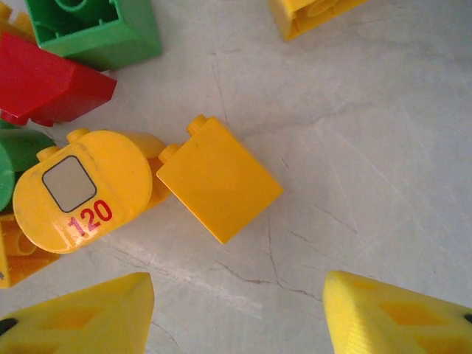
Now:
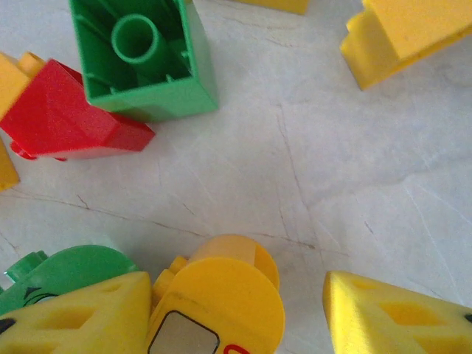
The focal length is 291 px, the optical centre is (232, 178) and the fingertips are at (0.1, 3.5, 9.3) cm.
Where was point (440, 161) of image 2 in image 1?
[347, 108]
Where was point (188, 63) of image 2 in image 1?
[114, 7]
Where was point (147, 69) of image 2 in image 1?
[86, 18]
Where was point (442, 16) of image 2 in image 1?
out of view
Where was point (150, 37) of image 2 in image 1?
out of view
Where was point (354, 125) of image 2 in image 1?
[276, 73]
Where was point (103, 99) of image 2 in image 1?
[51, 43]
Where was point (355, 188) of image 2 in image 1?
[275, 129]
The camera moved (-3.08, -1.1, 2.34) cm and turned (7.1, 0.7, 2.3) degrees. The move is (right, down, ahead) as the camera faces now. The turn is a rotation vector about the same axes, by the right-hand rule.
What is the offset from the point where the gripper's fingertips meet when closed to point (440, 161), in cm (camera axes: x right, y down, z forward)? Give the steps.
In image 1: (347, 108)
Lens distortion: small
Corrected for the turn = (347, 108) rotated by (-7.1, -0.7, -2.3) degrees = (338, 141)
Disparity in x = 338 - 440 = -102 px
Pixels from centre = 338 - 232 = 106 px
Depth = (focal length * move right - pixels from centre * move ahead) / disparity = (291 * (-3.08) - 106 * 2.34) / (-102) = (-896.28 - 248.04) / (-102) = -1144.32 / (-102) = 11.2 cm
Right of the camera = (x - centre x) * depth / focal length = (440 - 232) * 11.2 / 291 = 8.0 cm
Down from the camera = (y - centre y) * depth / focal length = (161 - 178) * 11.2 / 291 = -0.7 cm
From the fingertips = (right, down, depth) - fingertips = (8.0, -0.7, 11.2) - (0.1, 3.5, 9.3) = (7.9, -4.2, 1.9) cm
Is that point where the fingertips would close? no
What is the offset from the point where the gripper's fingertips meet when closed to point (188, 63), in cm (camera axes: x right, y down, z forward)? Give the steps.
In image 1: (114, 7)
Lens distortion: small
Corrected for the turn = (114, 7) rotated by (-7.1, -0.7, -2.3) degrees = (111, 56)
Disparity in x = 111 - 188 = -77 px
Pixels from centre = 111 - 232 = -121 px
Depth = (focal length * move right - pixels from centre * move ahead) / disparity = (291 * (-3.08) - (-121) * 2.34) / (-77) = (-896.28 - (-283.14)) / (-77) = -613.14 / (-77) = 8.0 cm
Right of the camera = (x - centre x) * depth / focal length = (188 - 232) * 8.0 / 291 = -1.2 cm
Down from the camera = (y - centre y) * depth / focal length = (63 - 178) * 8.0 / 291 = -3.2 cm
From the fingertips = (right, down, depth) - fingertips = (-1.2, -3.2, 8.0) - (0.1, 3.5, 9.3) = (-1.3, -6.7, -1.3) cm
Is that point where the fingertips would close? no
